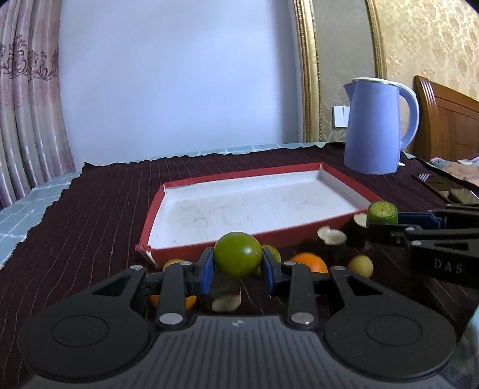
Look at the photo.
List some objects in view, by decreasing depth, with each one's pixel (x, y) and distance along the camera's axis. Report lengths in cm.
1. white light switch: [340, 114]; 81.6 cm
2. blue pitcher: [374, 144]; 43.5 cm
3. white tray with red rim: [281, 207]; 34.8 cm
4. small yellow-green fruit: [361, 264]; 19.0 cm
5. orange fruit: [315, 264]; 18.2 cm

